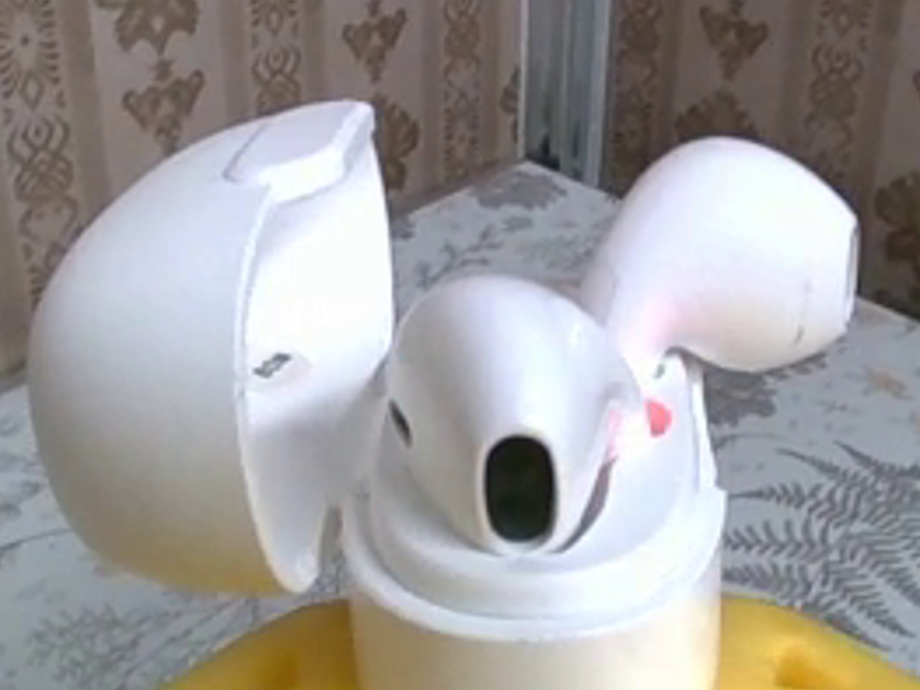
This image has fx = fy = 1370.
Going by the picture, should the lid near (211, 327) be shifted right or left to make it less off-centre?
Right

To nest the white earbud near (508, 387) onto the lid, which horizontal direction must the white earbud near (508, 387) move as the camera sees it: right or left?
Left

